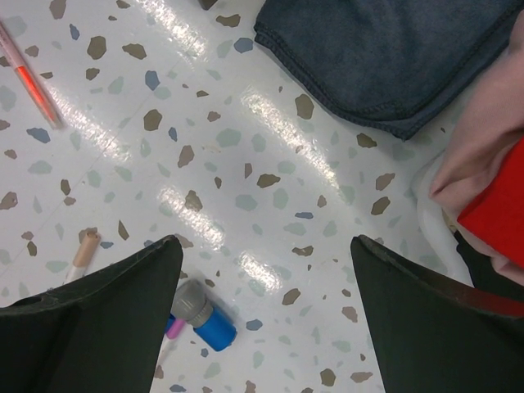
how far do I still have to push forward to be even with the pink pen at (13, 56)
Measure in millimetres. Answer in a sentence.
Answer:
In the gripper's forward direction, the gap from the tips to the pink pen at (13, 56) measures 174 mm.
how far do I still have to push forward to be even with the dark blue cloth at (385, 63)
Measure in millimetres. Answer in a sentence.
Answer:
In the gripper's forward direction, the gap from the tips to the dark blue cloth measures 173 mm.
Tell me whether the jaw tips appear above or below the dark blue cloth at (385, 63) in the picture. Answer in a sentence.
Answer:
In the picture, the jaw tips are below the dark blue cloth at (385, 63).
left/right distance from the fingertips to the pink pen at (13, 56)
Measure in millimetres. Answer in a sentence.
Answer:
Laterally, the pink pen at (13, 56) lies away from the gripper tips by 206 mm left.
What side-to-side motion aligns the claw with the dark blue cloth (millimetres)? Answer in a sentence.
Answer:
To be in line with the dark blue cloth, the fingertips should slide 97 mm right.
